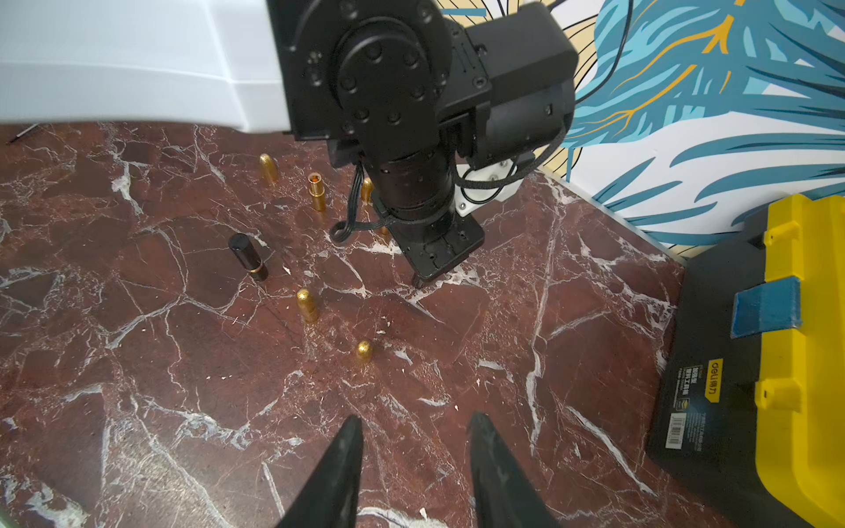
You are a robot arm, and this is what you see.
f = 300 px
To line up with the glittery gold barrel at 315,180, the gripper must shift left.
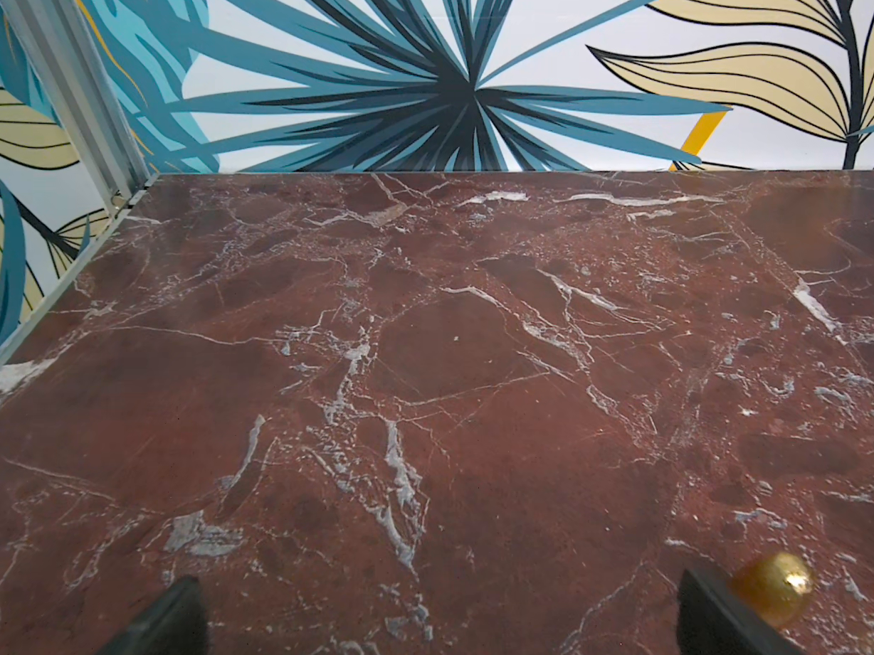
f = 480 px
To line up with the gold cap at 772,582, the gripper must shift right.
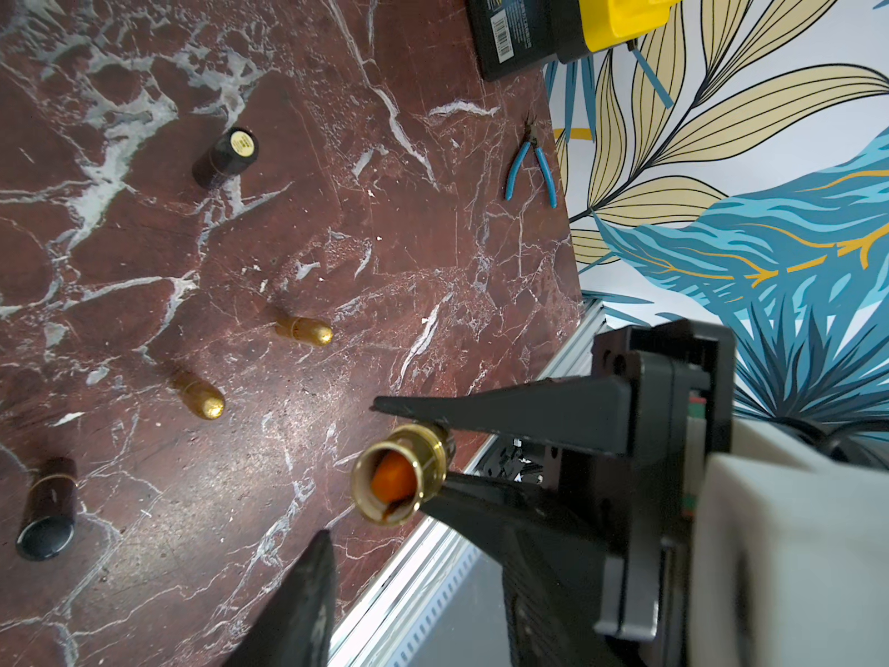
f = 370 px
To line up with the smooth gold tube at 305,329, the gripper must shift left.
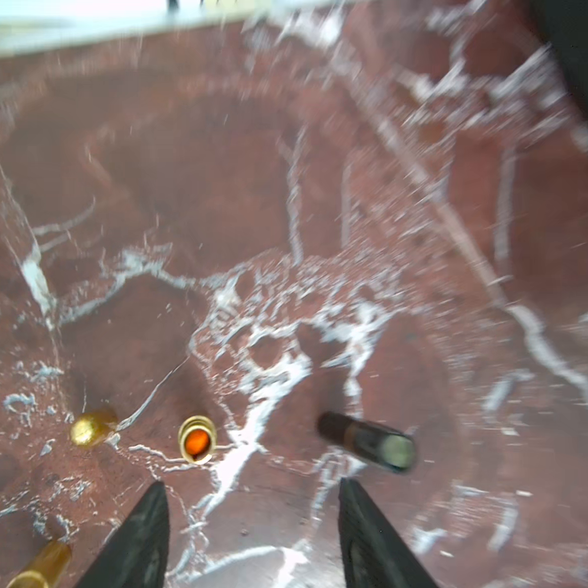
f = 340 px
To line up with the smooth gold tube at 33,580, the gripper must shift left.
